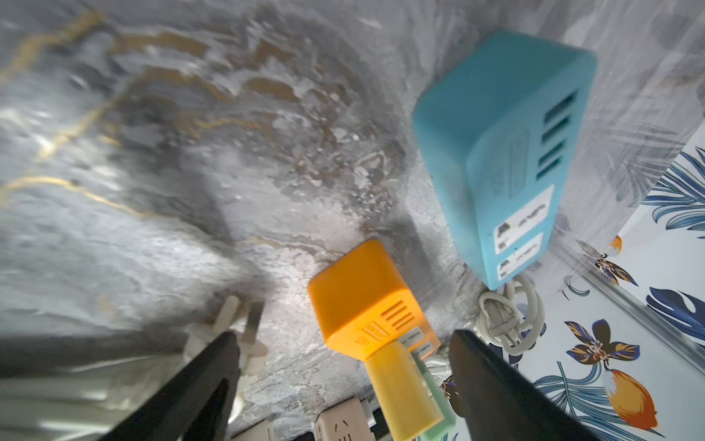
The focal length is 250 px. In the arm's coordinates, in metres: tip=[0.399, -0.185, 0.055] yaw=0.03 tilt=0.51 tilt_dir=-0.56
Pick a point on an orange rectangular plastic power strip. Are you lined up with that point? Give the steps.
Orange rectangular plastic power strip: pixel (355, 291)
Where the gripper would land: (310, 258)
Error right in the picture ~ 0.016 m
Error up in the picture ~ -0.011 m
Picture right, in the arm's axes = (cos(yaw), sin(yaw)) = (cos(0.03), sin(0.03)) = (1.000, 0.030)
Picture up, in the arm's axes = (-sin(yaw), cos(yaw)) = (-0.030, 1.000)
Move = error right * picture right + error up * picture up = 0.016 * (1.000, 0.030) + (-0.011) * (-0.030, 1.000) = (0.016, -0.011) m
Goal = tip + move = (0.399, -0.185) + (0.016, -0.011) = (0.415, -0.196) m
Distance to move = sqrt(0.016**2 + (-0.011)**2) = 0.019 m
Lined up (within 0.02 m)? 0.019 < 0.02, so yes
